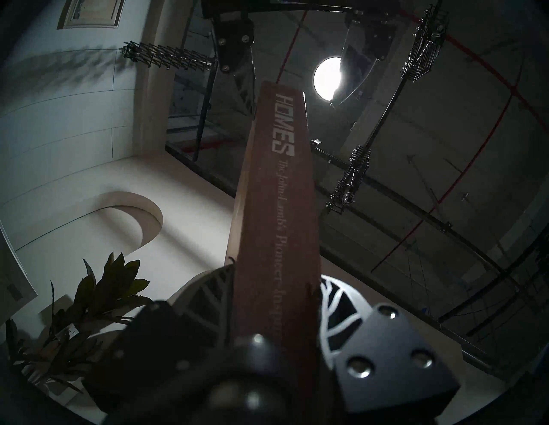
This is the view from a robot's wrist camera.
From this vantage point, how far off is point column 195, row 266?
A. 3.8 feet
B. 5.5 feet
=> B
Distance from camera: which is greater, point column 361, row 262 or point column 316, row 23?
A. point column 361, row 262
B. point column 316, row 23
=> A
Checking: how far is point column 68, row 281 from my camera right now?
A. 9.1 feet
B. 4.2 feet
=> B
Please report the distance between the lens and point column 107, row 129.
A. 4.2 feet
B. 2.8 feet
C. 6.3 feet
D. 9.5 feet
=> C
